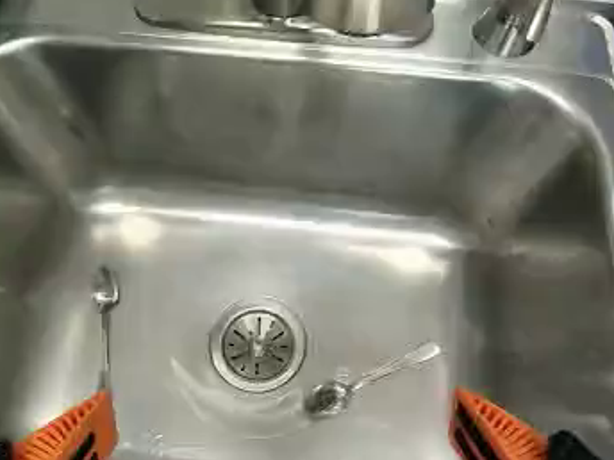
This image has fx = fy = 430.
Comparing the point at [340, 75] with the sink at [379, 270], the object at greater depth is the sink at [379, 270].
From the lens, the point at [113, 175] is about 50.6 centimeters away.
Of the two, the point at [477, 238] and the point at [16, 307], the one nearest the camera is the point at [16, 307].
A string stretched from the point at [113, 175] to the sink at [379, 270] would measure 33.5 centimeters.
